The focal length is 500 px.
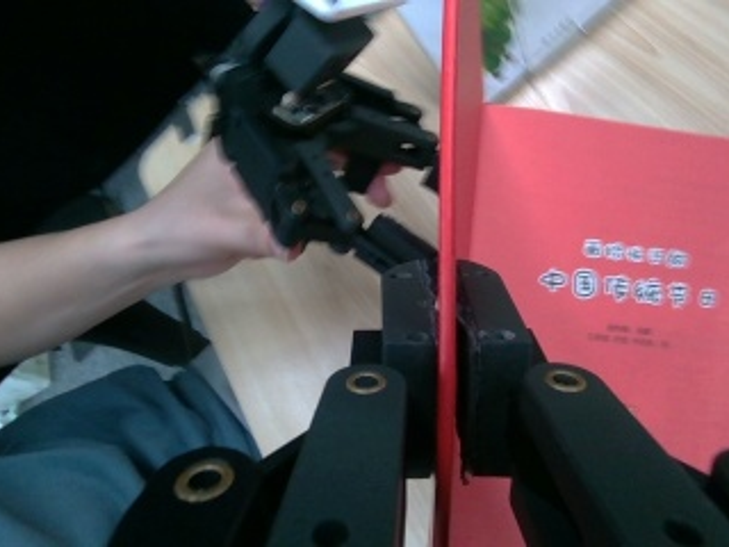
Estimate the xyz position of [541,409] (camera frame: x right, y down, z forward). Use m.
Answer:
(0.023, 0.018, 0.064)

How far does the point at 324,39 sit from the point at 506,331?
0.503 feet

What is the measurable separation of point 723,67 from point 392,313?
13.67 inches

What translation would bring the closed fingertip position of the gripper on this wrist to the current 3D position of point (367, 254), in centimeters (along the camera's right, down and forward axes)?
(-1.4, -1.5, 11.1)

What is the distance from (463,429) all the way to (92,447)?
1.357ft

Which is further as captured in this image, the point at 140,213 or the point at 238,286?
the point at 238,286

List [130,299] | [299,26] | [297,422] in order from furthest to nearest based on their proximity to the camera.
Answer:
[297,422]
[130,299]
[299,26]

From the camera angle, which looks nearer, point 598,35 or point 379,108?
point 379,108

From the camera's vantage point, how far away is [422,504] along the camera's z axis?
1.070 ft

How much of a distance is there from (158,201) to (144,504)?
26.2 cm

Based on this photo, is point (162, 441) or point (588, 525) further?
point (162, 441)

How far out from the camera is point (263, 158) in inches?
8.52

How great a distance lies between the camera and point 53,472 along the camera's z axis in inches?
14.84

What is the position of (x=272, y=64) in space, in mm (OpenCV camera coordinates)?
(-38, -86, 206)

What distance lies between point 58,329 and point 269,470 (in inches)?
13.72

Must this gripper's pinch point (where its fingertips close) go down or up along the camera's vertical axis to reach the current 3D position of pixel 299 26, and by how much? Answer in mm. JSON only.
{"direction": "up", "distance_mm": 100}

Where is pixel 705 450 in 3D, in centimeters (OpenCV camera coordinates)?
(15.4, 8.0, 21.3)

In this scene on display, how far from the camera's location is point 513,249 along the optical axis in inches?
8.39

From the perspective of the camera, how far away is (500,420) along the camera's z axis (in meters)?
0.077

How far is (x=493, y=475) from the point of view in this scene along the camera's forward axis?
0.261 ft

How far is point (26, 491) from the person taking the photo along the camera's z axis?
36.2 cm

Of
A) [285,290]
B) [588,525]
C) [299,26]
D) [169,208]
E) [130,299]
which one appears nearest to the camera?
[588,525]

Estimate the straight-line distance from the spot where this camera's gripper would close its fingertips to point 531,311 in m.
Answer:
0.114

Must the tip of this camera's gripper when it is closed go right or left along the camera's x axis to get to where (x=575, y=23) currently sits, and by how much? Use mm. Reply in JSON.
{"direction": "right", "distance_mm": 136}

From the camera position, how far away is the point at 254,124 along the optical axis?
21.8cm

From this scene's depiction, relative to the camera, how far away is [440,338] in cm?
7.9

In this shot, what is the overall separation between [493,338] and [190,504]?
47mm
